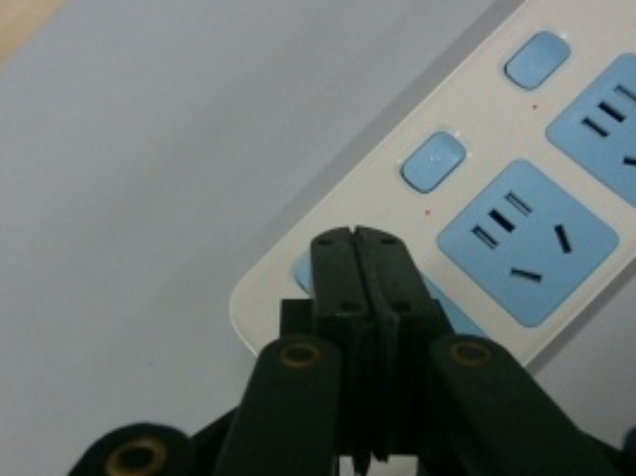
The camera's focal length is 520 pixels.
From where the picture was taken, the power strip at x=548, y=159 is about 14.0cm away.
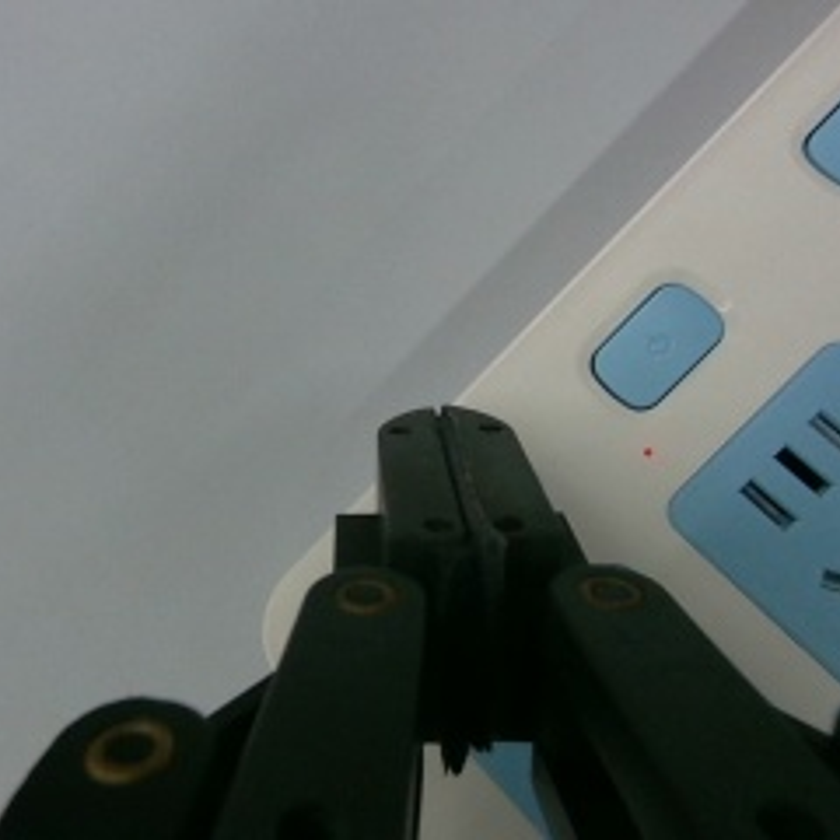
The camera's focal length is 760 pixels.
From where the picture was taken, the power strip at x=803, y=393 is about 10.1cm away.
